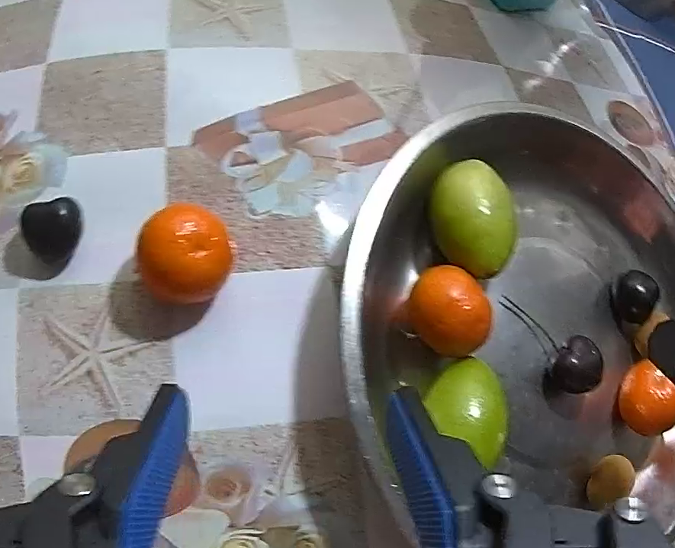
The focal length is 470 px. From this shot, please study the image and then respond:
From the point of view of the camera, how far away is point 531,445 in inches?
7.64

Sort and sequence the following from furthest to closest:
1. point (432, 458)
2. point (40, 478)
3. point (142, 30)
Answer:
1. point (142, 30)
2. point (40, 478)
3. point (432, 458)

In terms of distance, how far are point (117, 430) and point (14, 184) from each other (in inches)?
4.80

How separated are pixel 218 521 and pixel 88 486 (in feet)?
0.356

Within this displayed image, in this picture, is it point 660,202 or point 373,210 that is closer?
point 373,210

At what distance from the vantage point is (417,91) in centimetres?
24.0

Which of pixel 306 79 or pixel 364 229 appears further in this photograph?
pixel 306 79

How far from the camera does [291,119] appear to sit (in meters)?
0.216

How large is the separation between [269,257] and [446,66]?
0.525 ft

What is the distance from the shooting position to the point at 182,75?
0.209 meters

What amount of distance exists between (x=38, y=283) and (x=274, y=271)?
3.97 inches

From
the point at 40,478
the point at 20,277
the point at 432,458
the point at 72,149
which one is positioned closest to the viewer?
the point at 432,458

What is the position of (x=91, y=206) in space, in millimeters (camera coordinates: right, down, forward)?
(-105, -29, 181)

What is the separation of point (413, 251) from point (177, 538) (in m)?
0.155

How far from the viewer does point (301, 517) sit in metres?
0.163

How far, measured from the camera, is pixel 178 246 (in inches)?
6.05

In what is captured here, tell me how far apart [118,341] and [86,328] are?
0.015m

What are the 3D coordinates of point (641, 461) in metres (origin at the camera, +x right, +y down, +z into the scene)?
(0.170, 0.101, 0.204)

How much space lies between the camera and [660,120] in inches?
11.99

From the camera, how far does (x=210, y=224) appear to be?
0.163 metres

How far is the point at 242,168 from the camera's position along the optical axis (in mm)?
202

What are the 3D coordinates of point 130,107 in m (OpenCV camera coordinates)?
(-0.098, -0.081, 0.198)

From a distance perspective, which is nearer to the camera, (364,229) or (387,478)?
(387,478)
